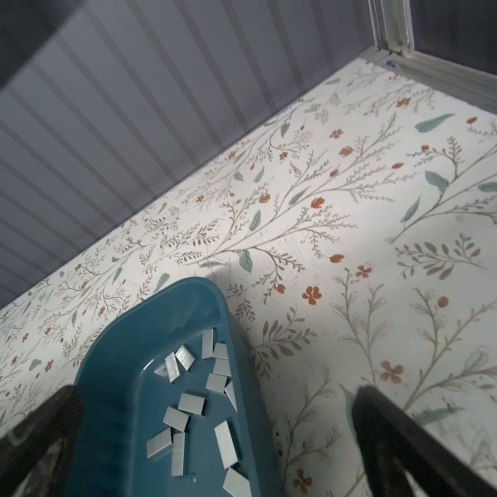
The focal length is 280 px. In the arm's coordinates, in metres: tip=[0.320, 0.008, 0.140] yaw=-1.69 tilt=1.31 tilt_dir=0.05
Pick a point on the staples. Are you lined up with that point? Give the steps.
Staples: pixel (191, 404)
Spot straight below the gripper: (326, 466)
Error right in the image ≈ -0.104 m
Error up in the image ≈ 0.049 m
Image right, in the arm's axes = (cos(yaw), sin(yaw)) = (cos(-1.69), sin(-1.69)) = (-0.119, -0.993)
Image up, in the arm's axes = (-sin(yaw), cos(yaw)) = (0.993, -0.119)
Move = error right * image right + error up * image up = -0.104 * (-0.119, -0.993) + 0.049 * (0.993, -0.119) = (0.061, 0.097) m
Goal = tip + move = (0.320, 0.008) + (0.061, 0.097) = (0.381, 0.105) m
Distance to move = sqrt(0.061^2 + 0.097^2) = 0.115 m
Lined up (within 0.02 m)? 0.115 >= 0.02, so no
